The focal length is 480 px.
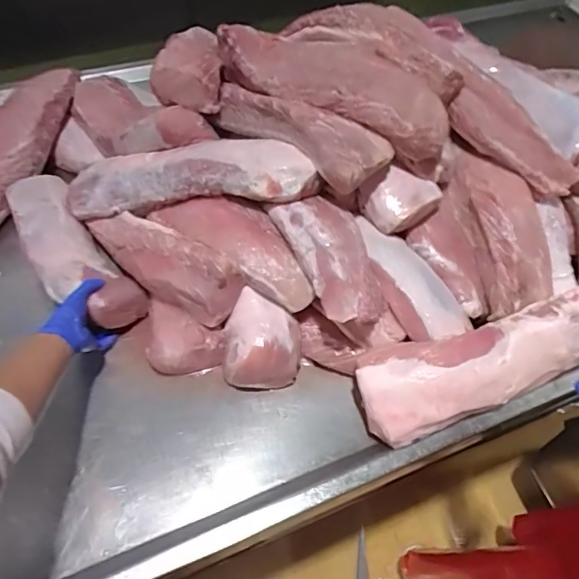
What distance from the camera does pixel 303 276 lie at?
0.77 m

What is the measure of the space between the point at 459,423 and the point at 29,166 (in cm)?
96.4

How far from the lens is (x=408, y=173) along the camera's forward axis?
81.8 cm

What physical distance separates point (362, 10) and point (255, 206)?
0.46 metres

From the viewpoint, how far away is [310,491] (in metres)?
0.67

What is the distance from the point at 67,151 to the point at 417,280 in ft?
2.71

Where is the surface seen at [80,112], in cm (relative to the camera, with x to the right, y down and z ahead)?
(-45.8, -38.7, 106.1)

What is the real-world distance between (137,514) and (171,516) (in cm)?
4.8

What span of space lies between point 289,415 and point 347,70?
1.846 feet

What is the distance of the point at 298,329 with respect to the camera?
788 millimetres

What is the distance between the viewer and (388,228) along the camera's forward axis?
81.0 centimetres

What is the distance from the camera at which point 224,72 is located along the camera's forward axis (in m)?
0.93

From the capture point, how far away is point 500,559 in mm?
865

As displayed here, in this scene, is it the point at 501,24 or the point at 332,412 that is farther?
the point at 501,24

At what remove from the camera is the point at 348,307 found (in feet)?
2.27

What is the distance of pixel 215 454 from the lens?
0.72m

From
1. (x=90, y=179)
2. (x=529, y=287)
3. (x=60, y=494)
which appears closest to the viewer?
(x=60, y=494)

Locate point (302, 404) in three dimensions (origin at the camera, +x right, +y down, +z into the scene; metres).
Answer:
(0.021, 0.185, 0.781)

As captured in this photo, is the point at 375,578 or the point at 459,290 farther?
the point at 375,578

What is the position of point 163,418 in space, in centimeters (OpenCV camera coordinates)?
(-19.9, 20.2, 76.3)

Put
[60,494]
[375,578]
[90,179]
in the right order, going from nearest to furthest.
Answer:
[60,494]
[90,179]
[375,578]

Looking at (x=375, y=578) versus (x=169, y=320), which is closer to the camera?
(x=169, y=320)

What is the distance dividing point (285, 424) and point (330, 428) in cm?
7.1
